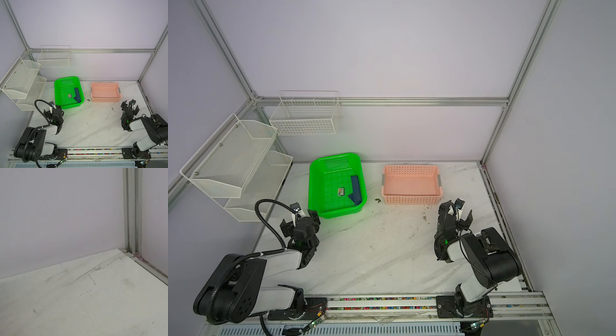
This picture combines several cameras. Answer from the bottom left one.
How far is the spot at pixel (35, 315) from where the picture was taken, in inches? 13.6 inches
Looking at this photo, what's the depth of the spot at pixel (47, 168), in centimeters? 45.4 centimeters
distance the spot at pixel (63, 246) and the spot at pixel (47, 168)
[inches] 5.6 inches
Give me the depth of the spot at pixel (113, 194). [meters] 0.519 meters
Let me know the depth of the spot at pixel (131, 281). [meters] 0.400 meters
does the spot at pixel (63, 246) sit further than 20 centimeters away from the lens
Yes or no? Yes
